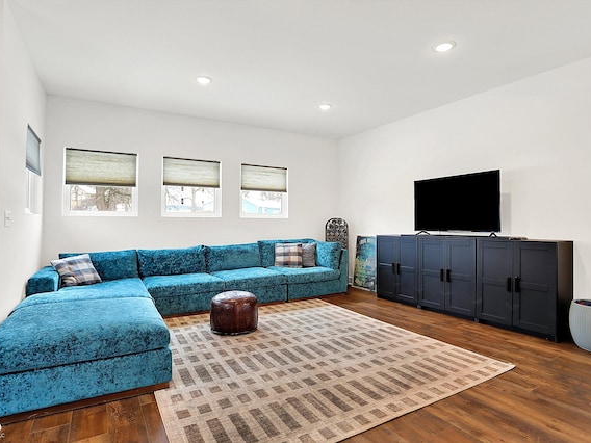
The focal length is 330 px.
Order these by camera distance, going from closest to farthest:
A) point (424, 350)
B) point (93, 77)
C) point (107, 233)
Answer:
point (424, 350)
point (93, 77)
point (107, 233)

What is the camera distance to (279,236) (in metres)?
6.05

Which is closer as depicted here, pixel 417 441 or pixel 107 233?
pixel 417 441

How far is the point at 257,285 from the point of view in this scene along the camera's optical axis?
4.66 meters

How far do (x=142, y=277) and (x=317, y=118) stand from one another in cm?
352

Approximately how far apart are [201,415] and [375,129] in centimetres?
513

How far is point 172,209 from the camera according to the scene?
521cm

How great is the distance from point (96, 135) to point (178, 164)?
3.69 ft

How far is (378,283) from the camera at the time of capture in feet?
17.0

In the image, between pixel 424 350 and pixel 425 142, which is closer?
pixel 424 350

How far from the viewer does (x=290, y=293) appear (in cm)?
496

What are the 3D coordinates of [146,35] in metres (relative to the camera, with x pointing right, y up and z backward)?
(-1.32, 1.65, -2.99)

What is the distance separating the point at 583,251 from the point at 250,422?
3.56 meters

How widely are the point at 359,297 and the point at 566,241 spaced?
2.78 metres

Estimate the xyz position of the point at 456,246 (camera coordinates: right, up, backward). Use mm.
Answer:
(2001, -316, -4064)

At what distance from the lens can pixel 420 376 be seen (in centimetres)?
246

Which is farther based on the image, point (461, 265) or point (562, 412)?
point (461, 265)

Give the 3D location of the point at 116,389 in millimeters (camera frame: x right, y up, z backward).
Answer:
(-1170, -1098, -2204)

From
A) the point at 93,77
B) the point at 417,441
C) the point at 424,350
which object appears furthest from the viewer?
the point at 93,77

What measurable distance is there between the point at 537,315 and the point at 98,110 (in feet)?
19.4

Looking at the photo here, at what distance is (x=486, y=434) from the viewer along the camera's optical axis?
178cm

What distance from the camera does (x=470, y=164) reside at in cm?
433

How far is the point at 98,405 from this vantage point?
2.17 meters
